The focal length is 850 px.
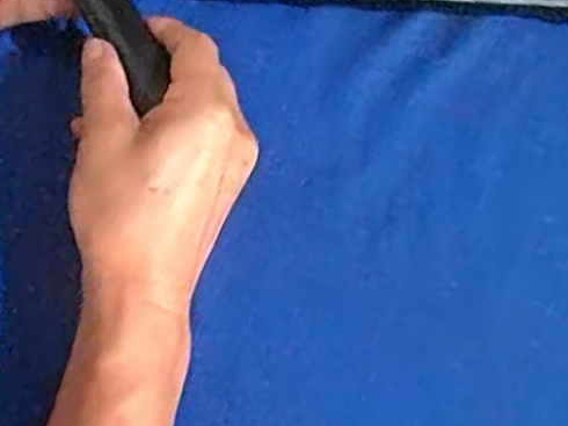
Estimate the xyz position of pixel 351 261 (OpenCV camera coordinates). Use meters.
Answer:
(0.033, 0.024, 0.435)

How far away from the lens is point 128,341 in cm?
33.7

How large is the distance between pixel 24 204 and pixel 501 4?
11.38 inches

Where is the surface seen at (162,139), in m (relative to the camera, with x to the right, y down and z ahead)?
(-0.050, -0.030, 0.348)

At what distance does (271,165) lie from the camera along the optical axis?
44.9 centimetres

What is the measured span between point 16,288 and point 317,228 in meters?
0.16

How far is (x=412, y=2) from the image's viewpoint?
1.603 ft

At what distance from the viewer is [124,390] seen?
1.078 feet

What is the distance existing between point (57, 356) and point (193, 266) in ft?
0.38

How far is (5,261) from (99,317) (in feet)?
0.42

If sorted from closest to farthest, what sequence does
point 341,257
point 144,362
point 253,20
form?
point 144,362 → point 341,257 → point 253,20

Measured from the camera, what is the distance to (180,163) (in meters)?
0.35

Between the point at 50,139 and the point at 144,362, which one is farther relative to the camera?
the point at 50,139

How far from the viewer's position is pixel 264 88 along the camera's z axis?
0.47 meters

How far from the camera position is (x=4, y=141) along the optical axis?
453mm

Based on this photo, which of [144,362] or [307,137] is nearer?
[144,362]

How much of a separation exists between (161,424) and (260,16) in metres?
0.24

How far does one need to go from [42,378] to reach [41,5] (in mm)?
192

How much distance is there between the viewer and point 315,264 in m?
0.43

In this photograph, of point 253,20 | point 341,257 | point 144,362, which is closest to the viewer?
point 144,362

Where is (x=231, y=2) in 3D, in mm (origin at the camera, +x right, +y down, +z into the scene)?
(-30, -120, 483)

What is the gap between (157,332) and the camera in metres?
0.35
